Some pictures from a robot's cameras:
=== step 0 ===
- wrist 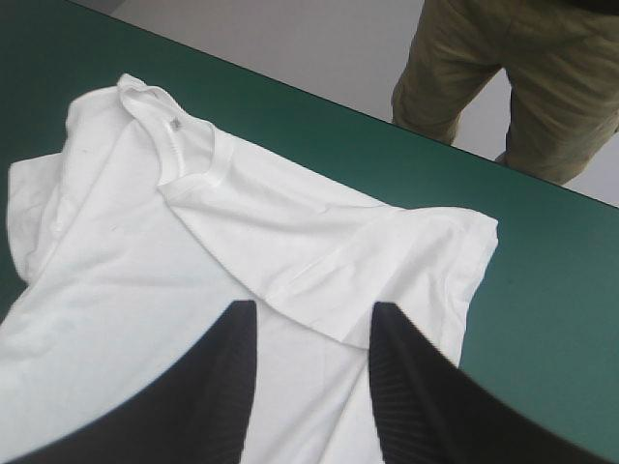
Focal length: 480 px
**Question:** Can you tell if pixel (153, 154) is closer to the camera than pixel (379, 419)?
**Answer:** No

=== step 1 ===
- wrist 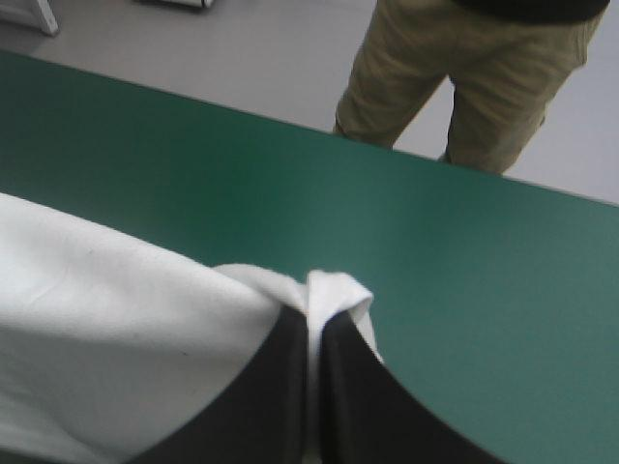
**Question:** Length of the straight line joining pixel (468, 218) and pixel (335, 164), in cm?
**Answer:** Approximately 18.7 centimeters

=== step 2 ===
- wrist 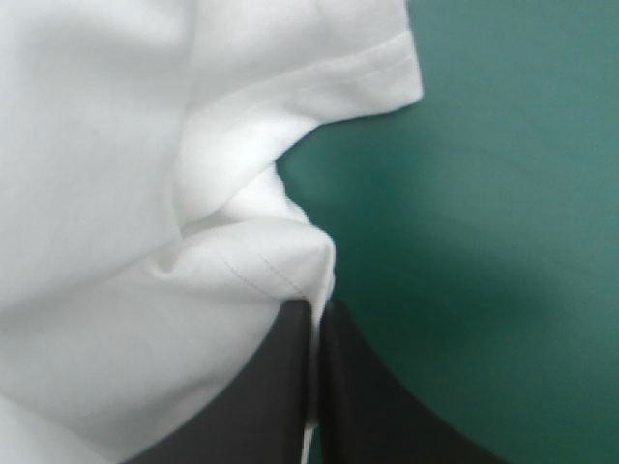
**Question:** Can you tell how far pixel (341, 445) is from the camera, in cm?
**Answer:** Approximately 6.6 centimeters

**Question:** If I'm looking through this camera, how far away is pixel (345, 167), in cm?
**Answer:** Approximately 13.1 centimeters

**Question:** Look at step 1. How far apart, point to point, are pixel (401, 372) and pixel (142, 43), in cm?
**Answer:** Approximately 172.2 centimeters

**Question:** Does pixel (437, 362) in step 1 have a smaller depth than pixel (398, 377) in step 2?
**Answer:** No

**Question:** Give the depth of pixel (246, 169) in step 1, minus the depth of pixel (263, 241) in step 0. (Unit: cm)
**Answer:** 12.2 centimeters

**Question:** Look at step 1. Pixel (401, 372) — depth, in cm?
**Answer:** Approximately 48.3 centimeters

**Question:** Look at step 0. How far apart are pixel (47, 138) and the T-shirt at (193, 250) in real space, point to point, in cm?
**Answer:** Approximately 26.1 centimeters

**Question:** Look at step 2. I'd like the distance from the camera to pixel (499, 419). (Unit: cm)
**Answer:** Approximately 13.6 centimeters

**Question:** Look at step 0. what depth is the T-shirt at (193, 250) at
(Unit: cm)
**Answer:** Approximately 52.1 centimeters

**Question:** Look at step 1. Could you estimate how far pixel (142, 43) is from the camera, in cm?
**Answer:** Approximately 183.0 centimeters

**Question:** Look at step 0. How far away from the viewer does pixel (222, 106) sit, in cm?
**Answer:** Approximately 62.7 centimeters

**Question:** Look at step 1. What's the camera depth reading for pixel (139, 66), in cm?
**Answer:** Approximately 174.9 centimeters

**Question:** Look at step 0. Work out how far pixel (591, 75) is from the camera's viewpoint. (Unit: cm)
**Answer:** Approximately 60.6 centimeters

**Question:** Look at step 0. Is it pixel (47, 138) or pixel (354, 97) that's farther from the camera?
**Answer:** Pixel (354, 97)

